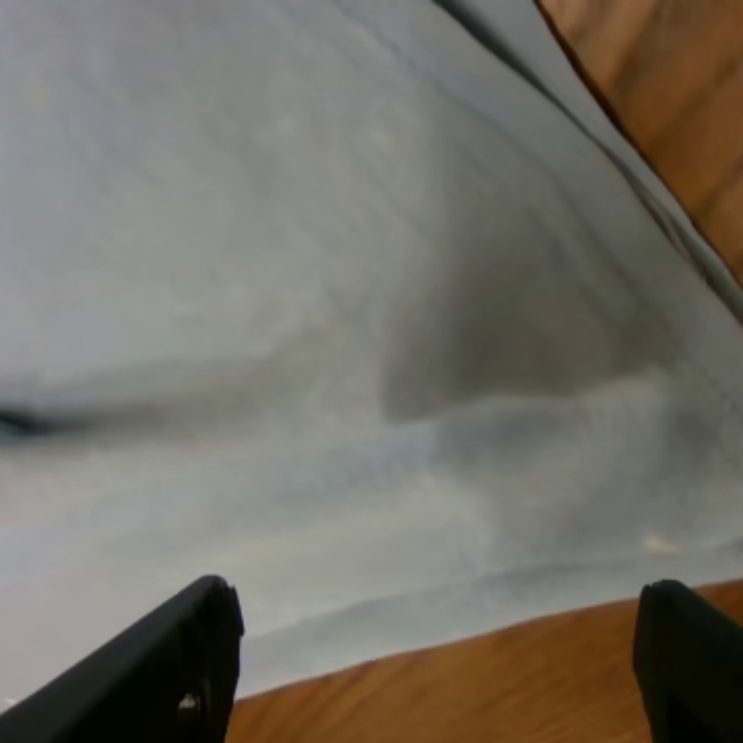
Depth of the cloth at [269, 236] from the viewer in m? Answer in a sentence.
The z-distance from the camera to the cloth is 0.137 metres.
Q: in the end effector's frame, how should the end effector translate to align with the cloth in m? Answer in a sentence.
For the TCP to aim directly at the cloth, the required in-plane correction is 0.034 metres to the left and 0.039 metres up.
